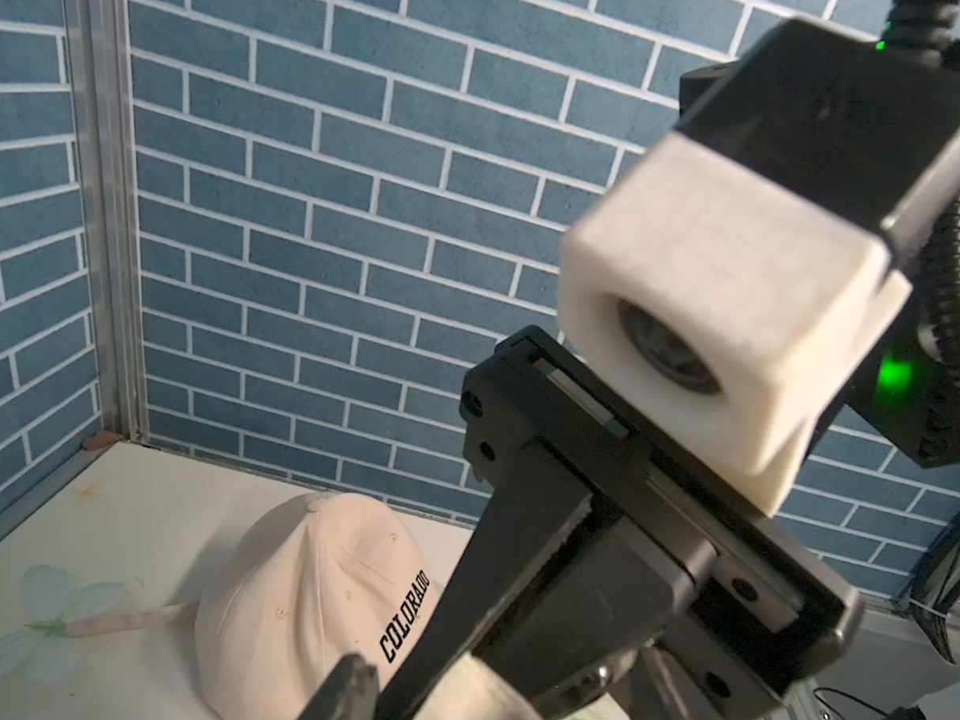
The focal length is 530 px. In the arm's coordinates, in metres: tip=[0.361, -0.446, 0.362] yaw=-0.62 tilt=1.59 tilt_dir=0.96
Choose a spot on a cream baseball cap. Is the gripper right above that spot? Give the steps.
Cream baseball cap: pixel (321, 589)
Going straight down, the gripper lands at: (502, 659)
Gap right in the picture ~ -0.078 m
Gap up in the picture ~ 0.228 m
Picture right, in the arm's axes = (cos(yaw), sin(yaw)) = (cos(-0.62), sin(-0.62)) = (0.814, -0.581)
Picture up, in the arm's axes = (-sin(yaw), cos(yaw)) = (0.581, 0.814)
Move = gap right * picture right + gap up * picture up = -0.078 * (0.814, -0.581) + 0.228 * (0.581, 0.814) = (0.069, 0.231) m
Target = tip + move = (0.361, -0.446) + (0.069, 0.231) = (0.430, -0.215) m
Distance to move = sqrt(0.069**2 + 0.231**2) = 0.241 m
Lined up (within 0.02 m)? 0.241 >= 0.02, so no
